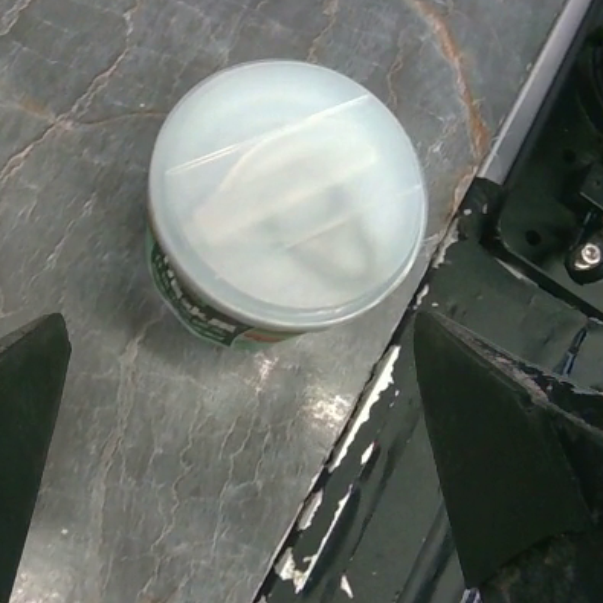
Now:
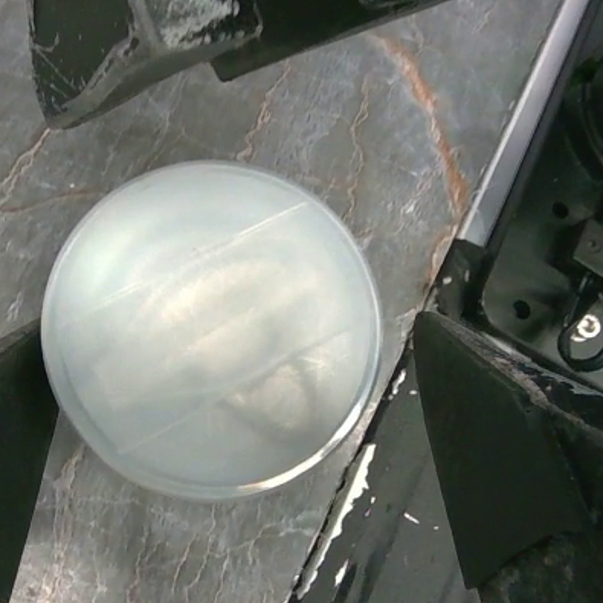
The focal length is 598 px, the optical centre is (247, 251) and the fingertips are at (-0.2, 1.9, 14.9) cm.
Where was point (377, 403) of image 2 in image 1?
[406, 307]
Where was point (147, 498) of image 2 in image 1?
[200, 375]
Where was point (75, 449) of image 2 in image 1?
[139, 330]
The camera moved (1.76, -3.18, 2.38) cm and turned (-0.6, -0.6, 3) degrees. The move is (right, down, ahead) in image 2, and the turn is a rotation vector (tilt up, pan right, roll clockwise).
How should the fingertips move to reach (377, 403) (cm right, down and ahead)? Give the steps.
Same point in image 1: (406, 307)
Lens distortion: small
Corrected for the turn = (406, 307) rotated by (0.6, 0.6, -3) degrees = (415, 292)
Disparity in y = 292 - 403 = -111 px
Pixels from centre = 292 - 251 = 41 px
Depth = (focal length * move down - pixels from centre * move ahead) / disparity = (598 * (-3.18) - 41 * 2.38) / (-111) = (-1901.64 - 97.58) / (-111) = -1999.22 / (-111) = 18.0 cm
Right of the camera = (x - centre x) * depth / focal length = (377 - 247) * 18.0 / 598 = 3.9 cm
Down from the camera = (y - centre y) * depth / focal length = (403 - 251) * 18.0 / 598 = 4.6 cm
Offset = (right, down, depth) - fingertips = (3.9, 4.6, 18.0) - (-0.2, 1.9, 14.9) = (4.1, 2.7, 3.1) cm
Between the fingers? no
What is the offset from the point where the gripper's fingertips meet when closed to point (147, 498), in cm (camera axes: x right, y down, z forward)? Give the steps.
Same point in image 1: (200, 375)
Lens distortion: small
Corrected for the turn = (200, 375) rotated by (0.6, 0.6, -3) degrees = (213, 371)
Disparity in y = 371 - 498 = -127 px
Pixels from centre = 371 - 251 = 120 px
Depth = (focal length * move down - pixels from centre * move ahead) / disparity = (598 * (-3.18) - 120 * 2.38) / (-127) = (-1901.64 - 285.6) / (-127) = -2187.24 / (-127) = 17.2 cm
Right of the camera = (x - centre x) * depth / focal length = (147 - 247) * 17.2 / 598 = -2.9 cm
Down from the camera = (y - centre y) * depth / focal length = (498 - 251) * 17.2 / 598 = 7.1 cm
Offset = (right, down, depth) - fingertips = (-2.9, 7.1, 17.2) - (-0.2, 1.9, 14.9) = (-2.7, 5.2, 2.3) cm
Between the fingers? no
